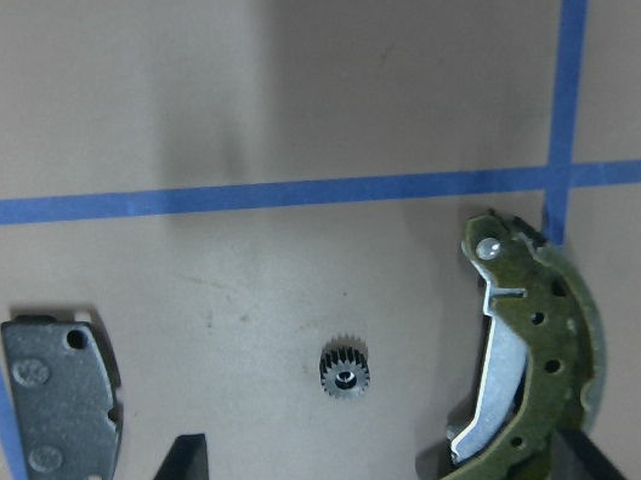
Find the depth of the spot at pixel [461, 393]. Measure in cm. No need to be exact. 26 centimetres
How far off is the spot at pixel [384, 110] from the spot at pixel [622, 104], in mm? 94 millimetres
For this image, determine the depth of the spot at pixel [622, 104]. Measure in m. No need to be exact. 0.22 metres
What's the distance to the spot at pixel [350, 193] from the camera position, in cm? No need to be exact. 22 centimetres
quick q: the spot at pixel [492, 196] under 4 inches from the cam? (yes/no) No
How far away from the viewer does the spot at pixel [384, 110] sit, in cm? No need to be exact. 21 centimetres
